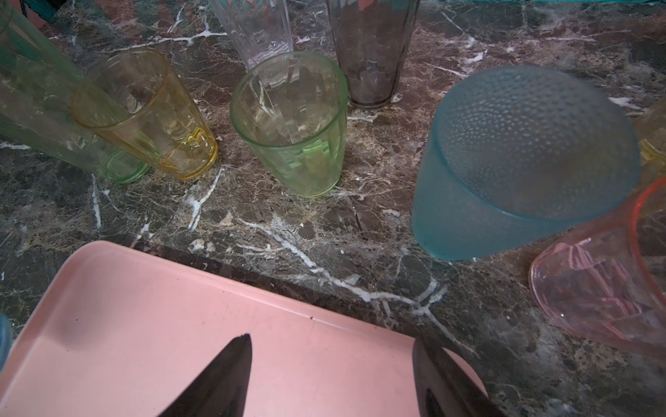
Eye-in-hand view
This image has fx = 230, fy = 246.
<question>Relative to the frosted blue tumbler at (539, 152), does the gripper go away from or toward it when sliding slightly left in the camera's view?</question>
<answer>Away from</answer>
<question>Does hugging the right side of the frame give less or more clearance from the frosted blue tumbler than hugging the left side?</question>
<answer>Less</answer>
